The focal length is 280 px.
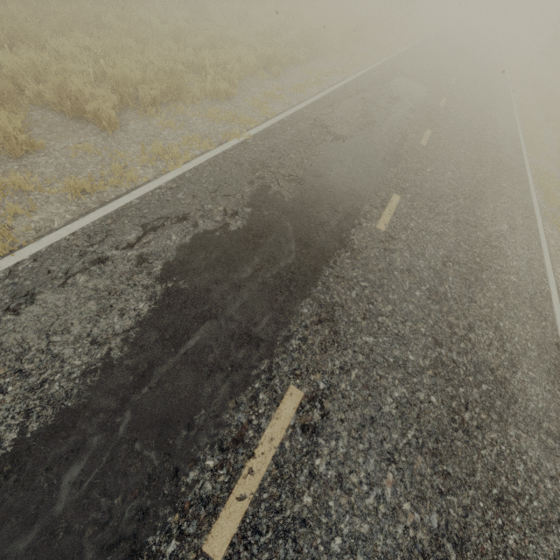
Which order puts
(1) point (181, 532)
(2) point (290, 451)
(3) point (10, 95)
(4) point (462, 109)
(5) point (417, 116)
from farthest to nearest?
(4) point (462, 109)
(5) point (417, 116)
(3) point (10, 95)
(2) point (290, 451)
(1) point (181, 532)

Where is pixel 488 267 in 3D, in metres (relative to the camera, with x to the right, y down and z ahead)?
(4.06, -0.25, 5.45)

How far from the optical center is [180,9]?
1117cm

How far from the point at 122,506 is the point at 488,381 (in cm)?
441

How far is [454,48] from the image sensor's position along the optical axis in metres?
22.9

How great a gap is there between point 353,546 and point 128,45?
1148cm

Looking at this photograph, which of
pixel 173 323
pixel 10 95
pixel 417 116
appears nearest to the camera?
pixel 173 323

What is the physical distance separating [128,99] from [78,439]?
6643 mm

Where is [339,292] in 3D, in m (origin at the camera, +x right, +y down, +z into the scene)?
(0.86, 0.18, 4.07)

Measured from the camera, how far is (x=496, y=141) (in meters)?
10.5

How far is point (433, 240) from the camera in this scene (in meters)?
5.48

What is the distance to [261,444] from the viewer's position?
2682 millimetres

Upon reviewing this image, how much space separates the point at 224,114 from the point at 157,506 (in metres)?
7.81

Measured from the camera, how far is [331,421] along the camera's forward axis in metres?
2.97

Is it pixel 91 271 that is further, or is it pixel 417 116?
pixel 417 116

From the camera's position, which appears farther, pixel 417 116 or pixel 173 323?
pixel 417 116

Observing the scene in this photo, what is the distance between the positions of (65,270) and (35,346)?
0.98m

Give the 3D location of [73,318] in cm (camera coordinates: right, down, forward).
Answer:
(-223, 42, 302)

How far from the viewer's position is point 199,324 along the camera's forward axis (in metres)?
3.28

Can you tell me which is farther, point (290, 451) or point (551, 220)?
point (551, 220)

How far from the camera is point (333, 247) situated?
4645 millimetres

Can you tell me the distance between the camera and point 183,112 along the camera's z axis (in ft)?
21.7

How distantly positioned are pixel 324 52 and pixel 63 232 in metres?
13.9
